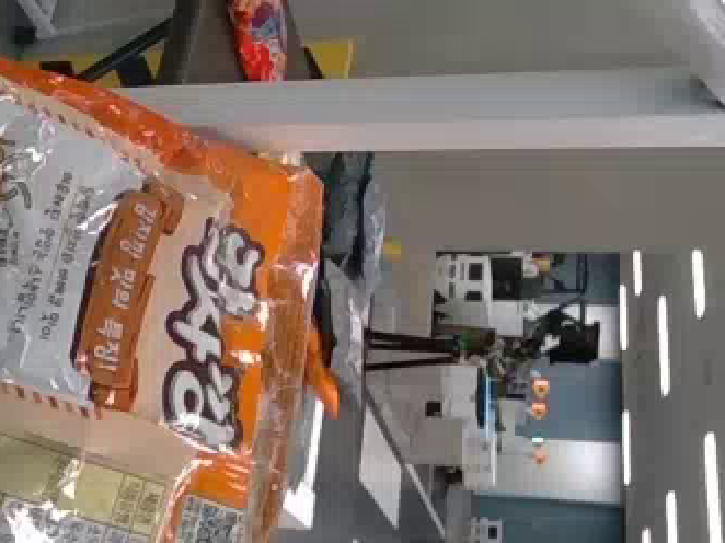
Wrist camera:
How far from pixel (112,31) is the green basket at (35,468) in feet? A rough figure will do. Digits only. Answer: no green basket visible
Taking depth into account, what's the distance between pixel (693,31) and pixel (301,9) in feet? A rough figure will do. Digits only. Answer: 6
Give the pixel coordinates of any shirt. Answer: not in view
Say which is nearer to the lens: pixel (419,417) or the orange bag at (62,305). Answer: orange bag at (62,305)
